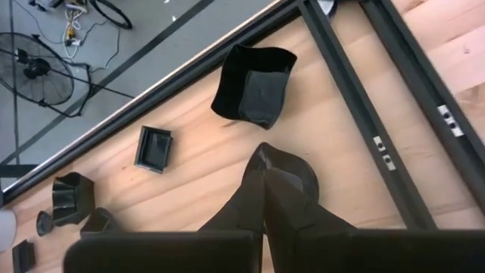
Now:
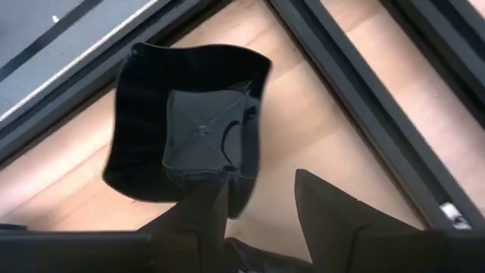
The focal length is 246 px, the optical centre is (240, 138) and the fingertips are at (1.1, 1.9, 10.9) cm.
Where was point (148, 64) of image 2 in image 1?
[239, 55]
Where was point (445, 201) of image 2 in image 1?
[376, 135]
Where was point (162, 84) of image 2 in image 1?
[245, 66]
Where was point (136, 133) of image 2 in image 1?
[228, 90]
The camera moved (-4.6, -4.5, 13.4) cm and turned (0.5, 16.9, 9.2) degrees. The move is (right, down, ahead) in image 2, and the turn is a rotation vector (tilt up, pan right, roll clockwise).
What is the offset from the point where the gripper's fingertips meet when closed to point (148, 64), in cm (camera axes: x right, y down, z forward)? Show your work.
Same point in image 1: (239, 55)
Lens distortion: small
Corrected for the turn = (239, 55) rotated by (-0.5, -16.9, -9.2) degrees = (150, 60)
Shift in y = 60 - 64 = -4 px, too small to triangulate
Estimated depth: about 14.6 cm
Right of the camera = (x - centre x) * depth / focal length = (148 - 240) * 14.6 / 246 = -5.5 cm
Down from the camera = (y - centre y) * depth / focal length = (64 - 138) * 14.6 / 246 = -4.4 cm
From the fingertips = (right, down, depth) - fingertips = (-5.5, -4.4, 14.6) - (1.1, 1.9, 10.9) = (-6.6, -6.3, 3.7) cm
Is that point where the fingertips would close? no
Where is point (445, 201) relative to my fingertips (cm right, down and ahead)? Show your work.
Same point in image 1: (376, 135)
Lens distortion: small
Corrected for the turn = (376, 135) rotated by (-0.5, -16.9, -9.2) degrees = (291, 123)
Shift in x = 291 - 445 = -154 px
Pixels from centre = 291 - 240 = 51 px
Depth = (focal length * move right - pixels from centre * move ahead) / shift = (246 * (-4.6) - 51 * 13.4) / (-154) = (-1131.6 - 683.4) / (-154) = -1815 / (-154) = 11.8 cm
Right of the camera: about 10.0 cm
Down from the camera: about 3.0 cm
From the fingertips = (right, down, depth) - fingertips = (10.0, 3.0, 11.8) - (1.1, 1.9, 10.9) = (8.9, 1.1, 0.9) cm
Is that point where the fingertips would close? no
